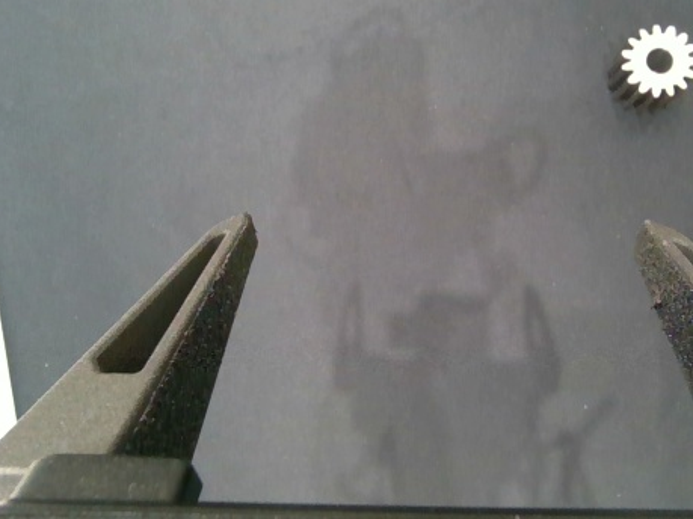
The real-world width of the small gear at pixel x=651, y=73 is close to 1.6 inches.
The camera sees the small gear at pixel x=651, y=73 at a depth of 10.8 inches.
